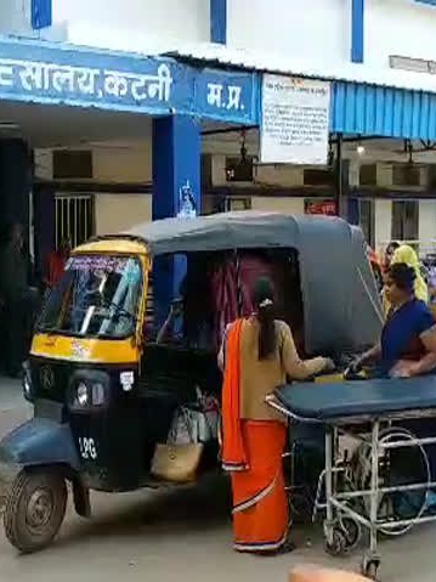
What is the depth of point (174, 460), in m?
6.945
